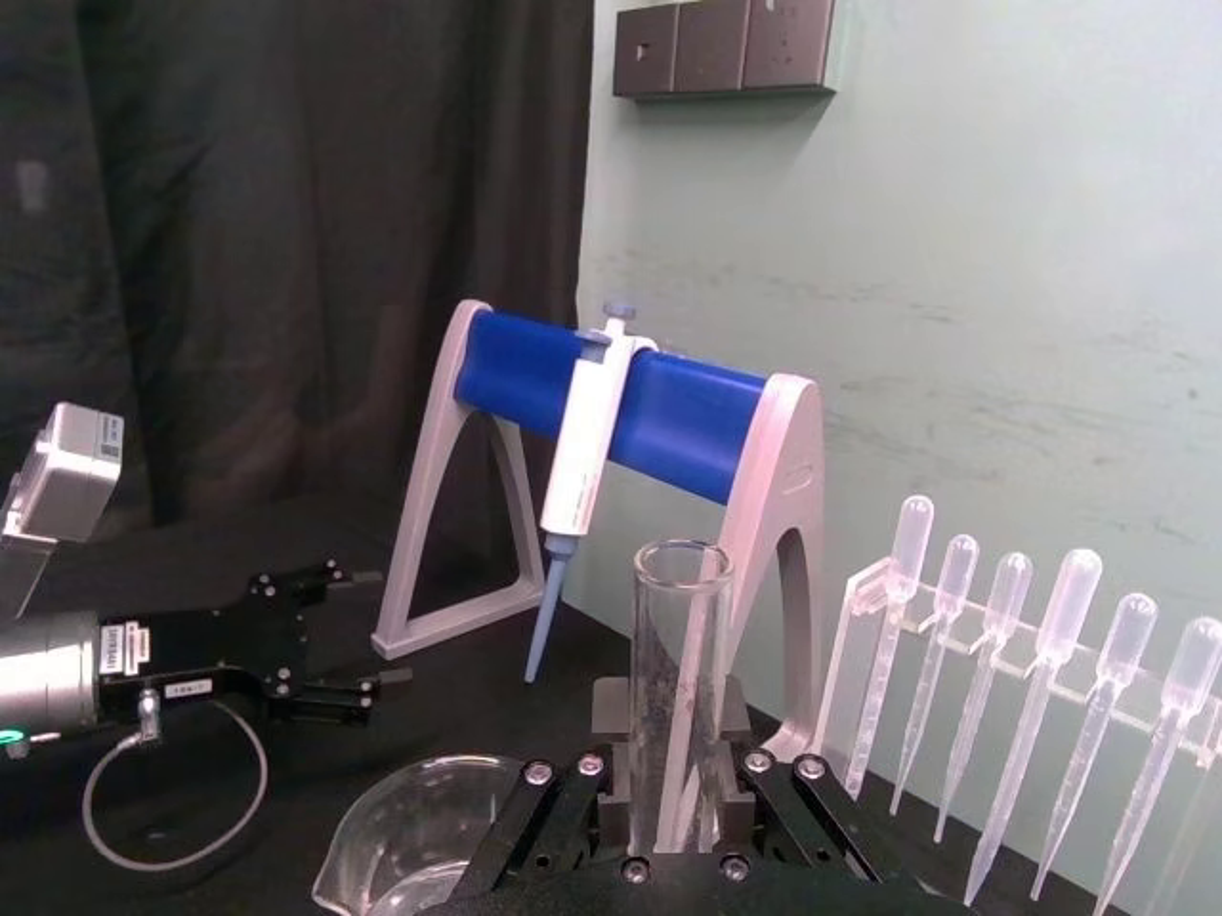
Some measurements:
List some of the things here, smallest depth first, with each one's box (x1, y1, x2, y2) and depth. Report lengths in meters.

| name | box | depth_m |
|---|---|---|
| plastic transfer pipette | [1092, 618, 1222, 916] | 0.280 |
| white micropipette | [1031, 593, 1157, 899] | 0.291 |
| plastic transfer pipette | [964, 550, 1102, 905] | 0.301 |
| white micropipette | [934, 552, 1033, 842] | 0.321 |
| clear glass beaker | [313, 756, 523, 916] | 0.323 |
| white micropipette | [890, 534, 980, 815] | 0.337 |
| white micropipette | [844, 496, 934, 800] | 0.349 |
| clear acrylic pipette rack | [815, 542, 1222, 914] | 0.362 |
| blue white pipette stand | [372, 300, 825, 761] | 0.392 |
| black curtain | [0, 0, 592, 527] | 0.750 |

